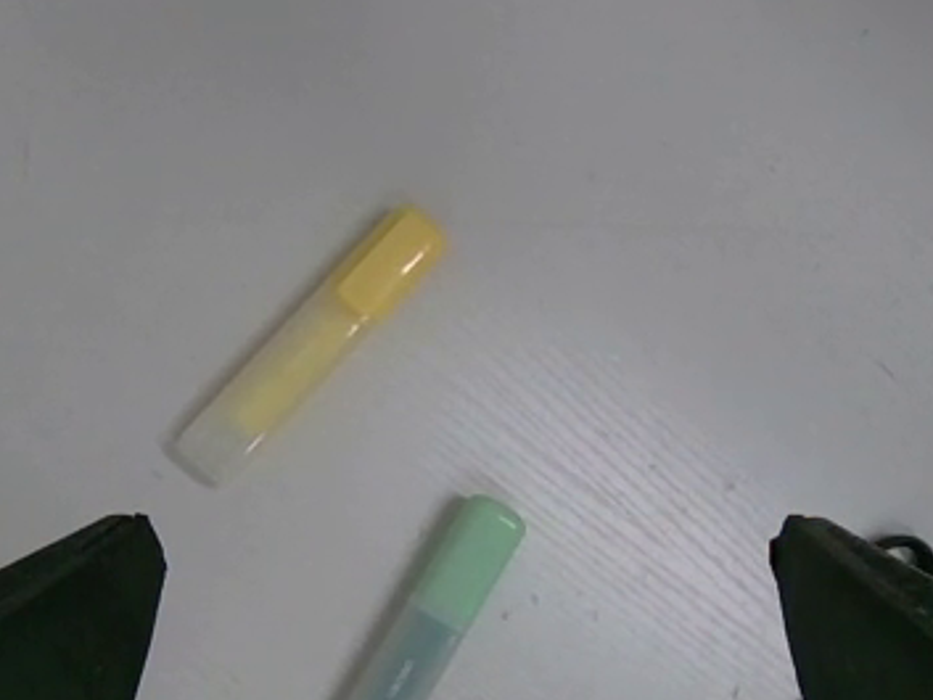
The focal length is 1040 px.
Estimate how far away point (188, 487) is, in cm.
34.4
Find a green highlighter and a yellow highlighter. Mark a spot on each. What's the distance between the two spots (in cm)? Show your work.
Green highlighter: pixel (479, 542), depth ≈ 35.8 cm
Yellow highlighter: pixel (397, 252), depth ≈ 36.1 cm
Gap across the image ≈ 10.5 cm
Depth gap = 36.1 − 35.8 = 0.3 cm
Distance = √(gap across the image² + depth gap²) = √(10.5² + 0.3²) = 10.5 cm
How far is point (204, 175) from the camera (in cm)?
35.4
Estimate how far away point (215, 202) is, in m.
0.354
